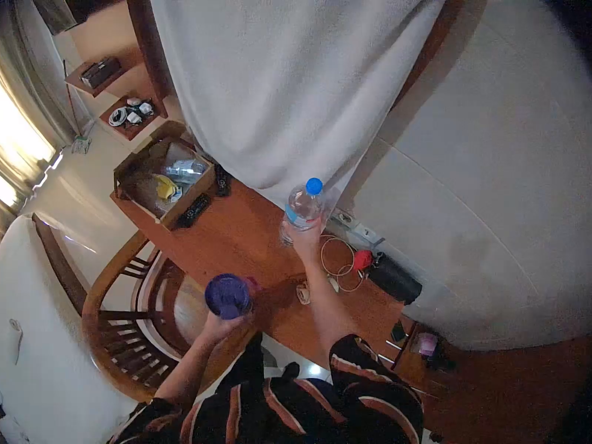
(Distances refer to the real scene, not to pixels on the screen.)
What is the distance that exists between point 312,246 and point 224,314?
28.5cm

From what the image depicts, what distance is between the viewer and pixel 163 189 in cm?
70.7

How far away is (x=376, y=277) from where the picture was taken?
70.1cm

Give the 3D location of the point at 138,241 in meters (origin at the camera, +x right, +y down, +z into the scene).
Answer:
(-0.582, 0.073, 0.695)

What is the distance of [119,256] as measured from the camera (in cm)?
59.8

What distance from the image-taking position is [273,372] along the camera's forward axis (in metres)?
1.14

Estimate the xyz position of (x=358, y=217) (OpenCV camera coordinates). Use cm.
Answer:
(18.3, -1.3, 65.0)

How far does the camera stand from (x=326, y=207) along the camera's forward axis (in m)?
0.59

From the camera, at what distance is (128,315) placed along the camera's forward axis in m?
0.70

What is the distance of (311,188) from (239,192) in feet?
1.28

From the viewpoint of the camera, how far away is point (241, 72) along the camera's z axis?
35.4cm

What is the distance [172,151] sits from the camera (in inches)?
27.81

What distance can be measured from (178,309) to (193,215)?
1.637ft

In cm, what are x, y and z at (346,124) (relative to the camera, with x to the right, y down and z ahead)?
(8.7, -16.1, 34.9)

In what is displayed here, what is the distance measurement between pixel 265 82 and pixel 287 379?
146.7 cm

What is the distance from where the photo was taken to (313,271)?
55.0 cm
